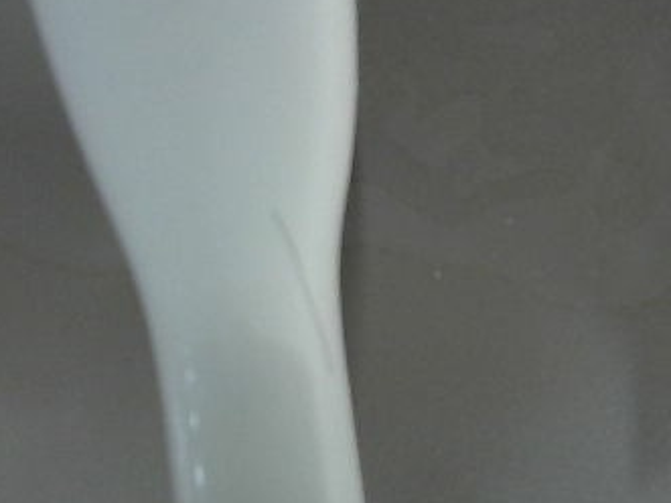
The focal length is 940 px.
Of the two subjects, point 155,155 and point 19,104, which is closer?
point 155,155

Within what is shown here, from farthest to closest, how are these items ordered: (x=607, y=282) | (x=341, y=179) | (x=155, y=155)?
(x=607, y=282) → (x=341, y=179) → (x=155, y=155)

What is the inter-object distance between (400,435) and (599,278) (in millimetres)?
49

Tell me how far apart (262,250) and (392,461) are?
0.069m

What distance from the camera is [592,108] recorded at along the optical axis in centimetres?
16.1

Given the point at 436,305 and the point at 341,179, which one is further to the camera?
the point at 436,305

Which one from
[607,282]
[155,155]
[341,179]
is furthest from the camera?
[607,282]

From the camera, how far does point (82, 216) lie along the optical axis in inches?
6.75

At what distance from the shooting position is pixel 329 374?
0.513ft

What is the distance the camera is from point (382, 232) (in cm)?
17.1

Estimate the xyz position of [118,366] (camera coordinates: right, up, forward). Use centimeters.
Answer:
(-4.1, -2.2, 18.2)

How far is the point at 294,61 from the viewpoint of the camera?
131 millimetres

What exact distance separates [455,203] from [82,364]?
0.077m

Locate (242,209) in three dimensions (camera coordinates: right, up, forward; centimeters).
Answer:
(-1.3, 0.6, 13.5)

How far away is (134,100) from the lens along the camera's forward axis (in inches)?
4.97

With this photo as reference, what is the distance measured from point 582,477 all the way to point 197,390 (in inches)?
3.35

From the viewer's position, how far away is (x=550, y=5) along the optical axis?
0.156m

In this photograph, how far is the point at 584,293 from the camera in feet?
0.570

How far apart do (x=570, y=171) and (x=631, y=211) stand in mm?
14

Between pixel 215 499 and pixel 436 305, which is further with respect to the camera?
pixel 436 305

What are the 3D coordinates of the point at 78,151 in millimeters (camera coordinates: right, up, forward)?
(-45, 18, 167)

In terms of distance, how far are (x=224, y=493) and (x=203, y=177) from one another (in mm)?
53

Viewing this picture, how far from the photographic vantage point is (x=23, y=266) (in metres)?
0.175
